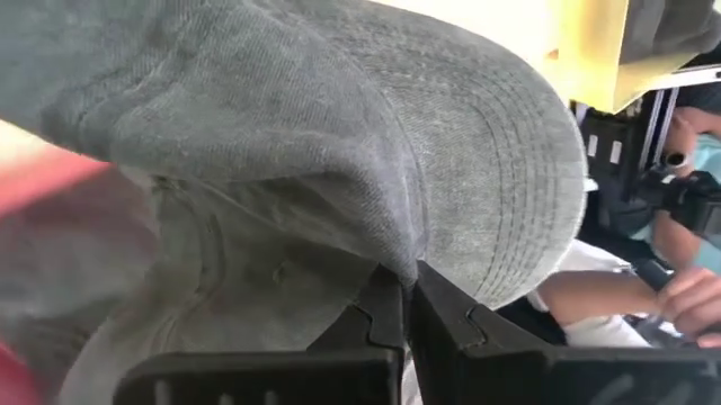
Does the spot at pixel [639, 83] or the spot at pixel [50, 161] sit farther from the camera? spot at pixel [639, 83]
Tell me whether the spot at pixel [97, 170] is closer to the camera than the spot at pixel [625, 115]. Yes.
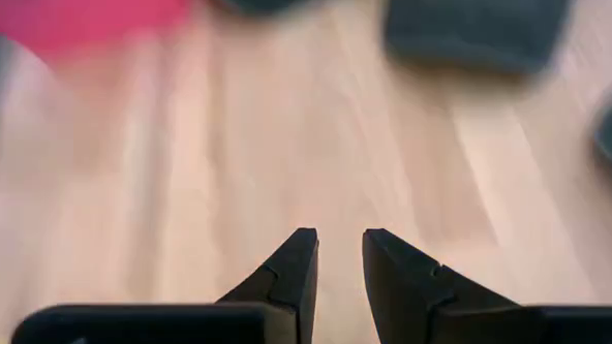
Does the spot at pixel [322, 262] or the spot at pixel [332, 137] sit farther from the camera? spot at pixel [332, 137]
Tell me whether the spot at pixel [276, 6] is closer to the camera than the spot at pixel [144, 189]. No.
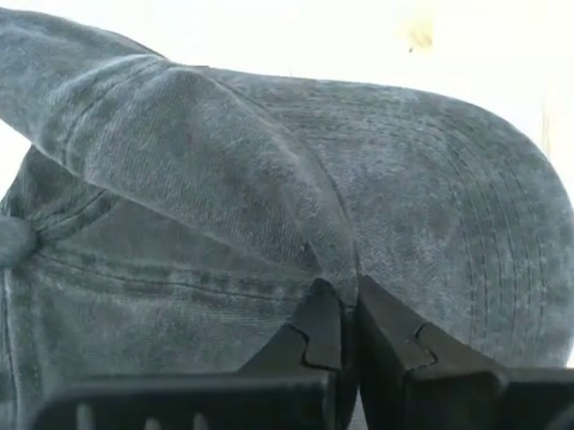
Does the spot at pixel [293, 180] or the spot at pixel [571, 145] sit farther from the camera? spot at pixel [571, 145]
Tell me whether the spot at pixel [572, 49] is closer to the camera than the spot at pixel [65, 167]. No.
